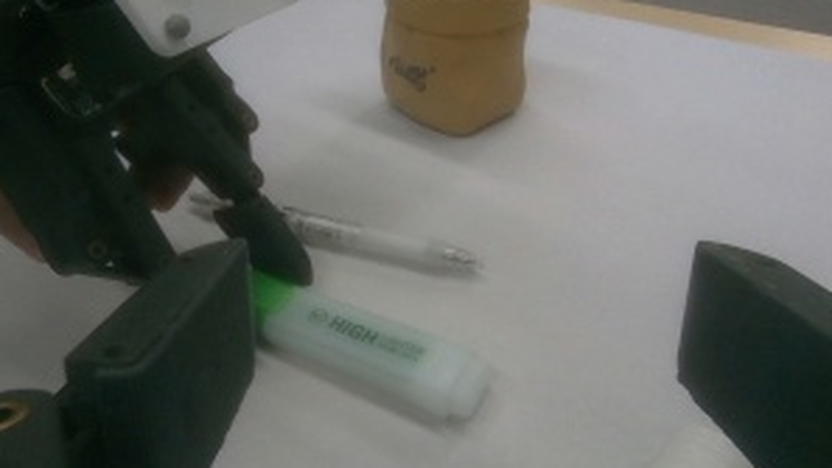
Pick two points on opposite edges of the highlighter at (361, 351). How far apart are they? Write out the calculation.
Actual size ≈ 2.4 cm
Edges: (351, 379), (376, 314)
Apparent size = √((376 - 351)² + (379 - 314)²) = 70 px
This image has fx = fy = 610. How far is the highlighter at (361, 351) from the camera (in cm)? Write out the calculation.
Distance from the camera = focal length · actual size / apparent size = 610 · 2.4 / 70 = 20.9 cm
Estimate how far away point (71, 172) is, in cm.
17.4
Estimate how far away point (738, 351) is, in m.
0.086
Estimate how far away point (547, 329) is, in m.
0.227
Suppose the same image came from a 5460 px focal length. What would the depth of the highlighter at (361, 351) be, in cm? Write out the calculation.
Distance from the camera = focal length · actual size / apparent size = 5460 · 2.4 / 70 = 187.2 cm
